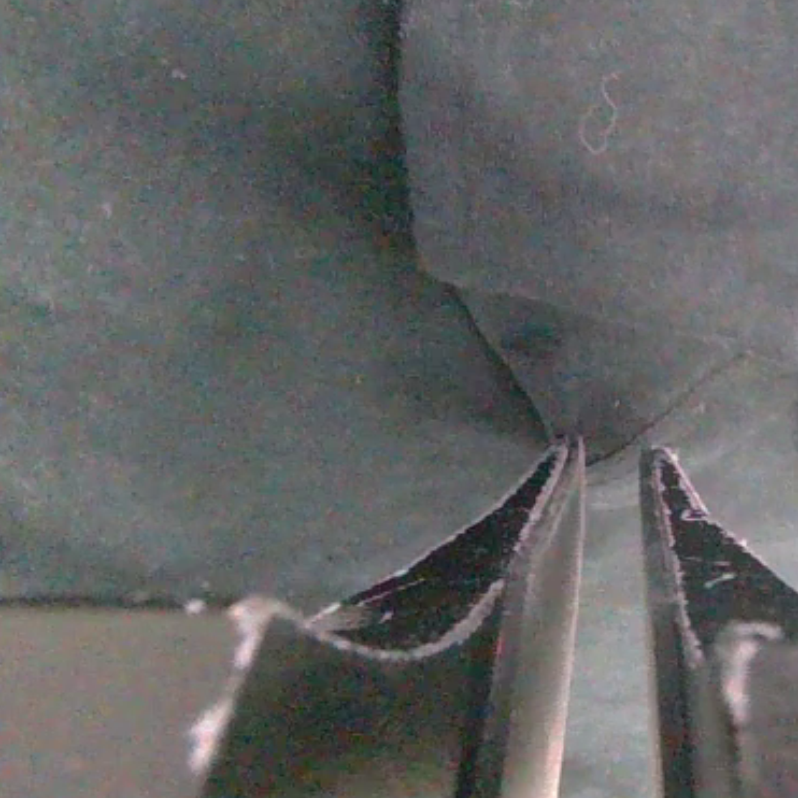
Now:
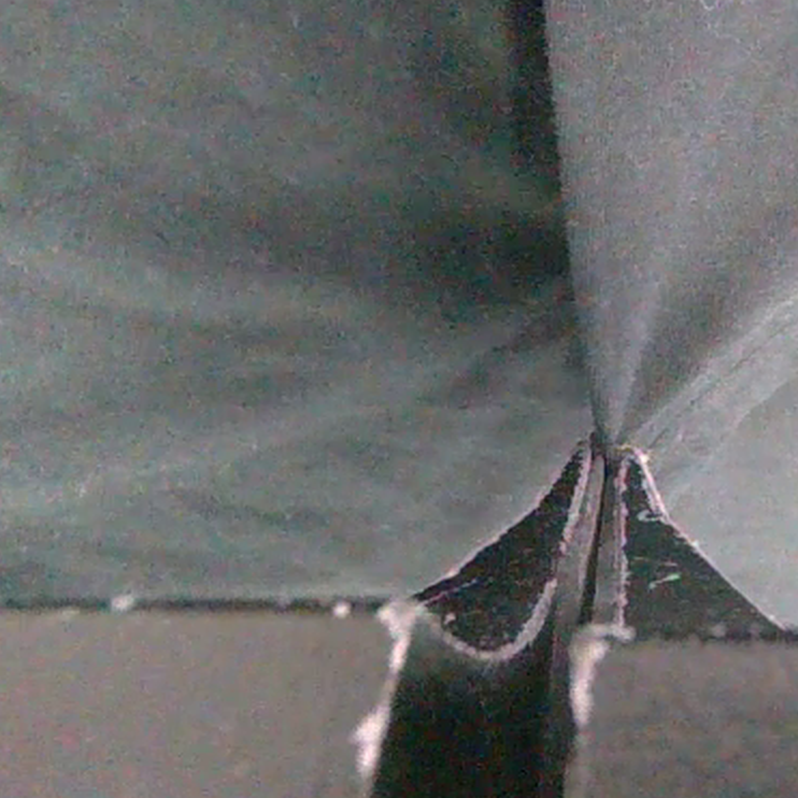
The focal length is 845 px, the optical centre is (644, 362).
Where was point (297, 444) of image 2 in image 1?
hidden
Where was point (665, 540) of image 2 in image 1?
on the gripper
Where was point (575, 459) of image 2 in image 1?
on the gripper
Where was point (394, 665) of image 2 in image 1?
on the gripper
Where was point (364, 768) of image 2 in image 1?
on the gripper
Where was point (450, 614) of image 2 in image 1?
on the gripper
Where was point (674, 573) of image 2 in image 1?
on the gripper
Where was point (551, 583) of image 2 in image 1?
on the gripper
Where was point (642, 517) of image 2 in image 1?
on the gripper
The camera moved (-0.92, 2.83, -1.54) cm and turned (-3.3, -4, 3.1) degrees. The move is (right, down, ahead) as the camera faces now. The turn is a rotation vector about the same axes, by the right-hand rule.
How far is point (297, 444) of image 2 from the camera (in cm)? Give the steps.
Match in image 1: hidden, so can't triangulate
Estimated depth ≈ 16.4 cm
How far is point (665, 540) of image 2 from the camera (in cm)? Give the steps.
Match in image 1: it moves with the camera, so can't triangulate
Estimated depth ≈ 9.8 cm
